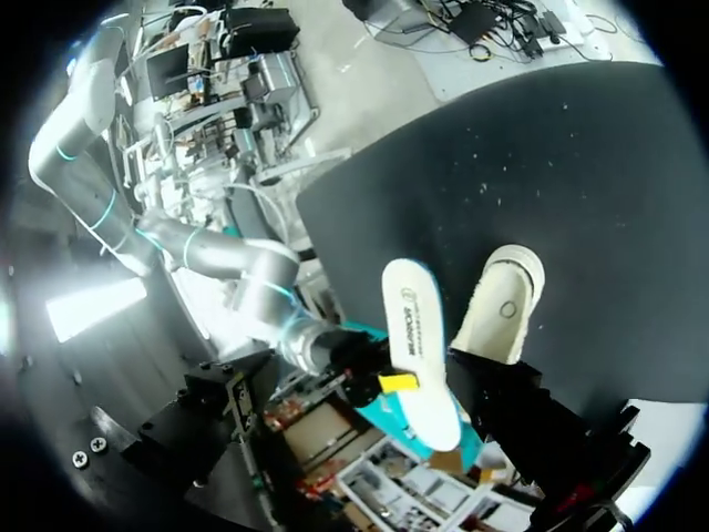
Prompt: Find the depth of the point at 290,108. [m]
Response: 1.540

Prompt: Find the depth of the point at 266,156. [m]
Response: 2.593

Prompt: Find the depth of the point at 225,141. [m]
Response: 2.724

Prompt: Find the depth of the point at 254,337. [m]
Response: 0.368

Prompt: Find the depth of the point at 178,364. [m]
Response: 3.152

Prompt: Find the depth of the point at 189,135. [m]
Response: 2.342

